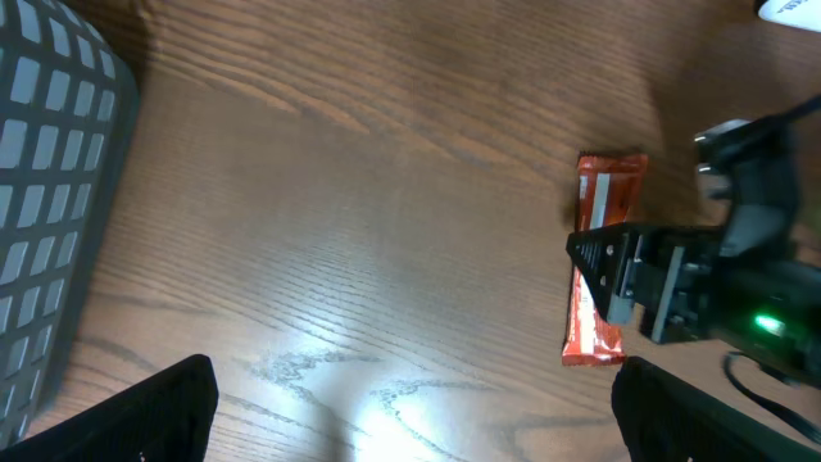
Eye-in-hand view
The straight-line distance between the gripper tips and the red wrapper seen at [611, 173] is 0.318 metres.
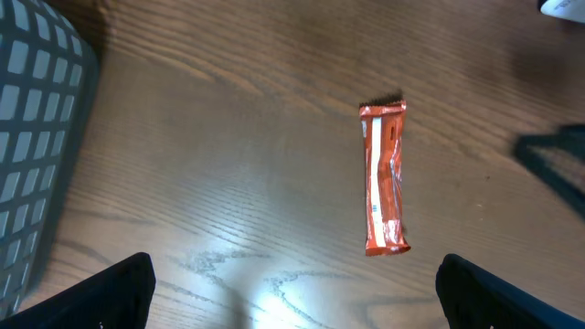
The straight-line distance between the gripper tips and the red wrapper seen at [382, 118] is 0.281 metres.
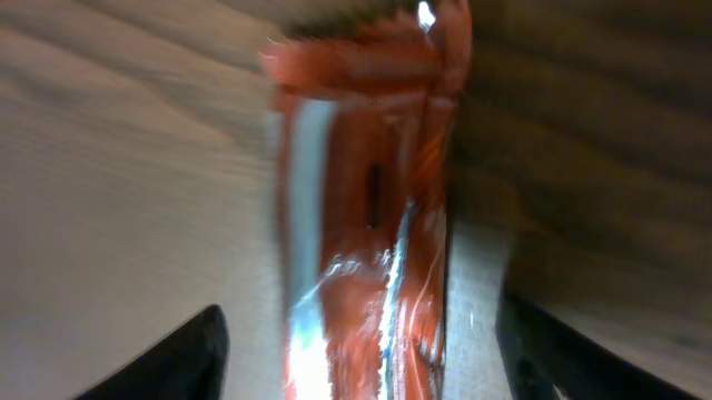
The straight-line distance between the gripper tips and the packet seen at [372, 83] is 0.063 metres.
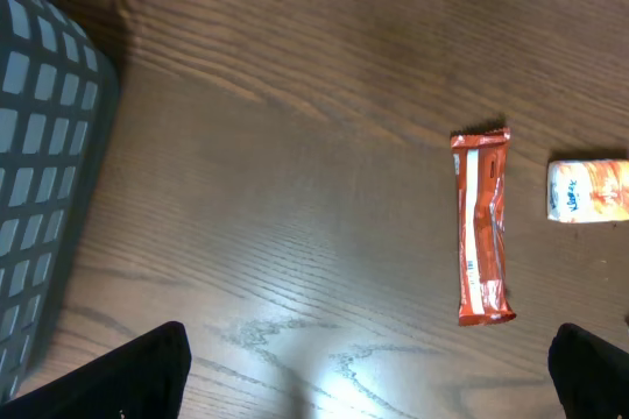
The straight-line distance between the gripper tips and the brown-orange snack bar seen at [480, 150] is 0.282 metres.
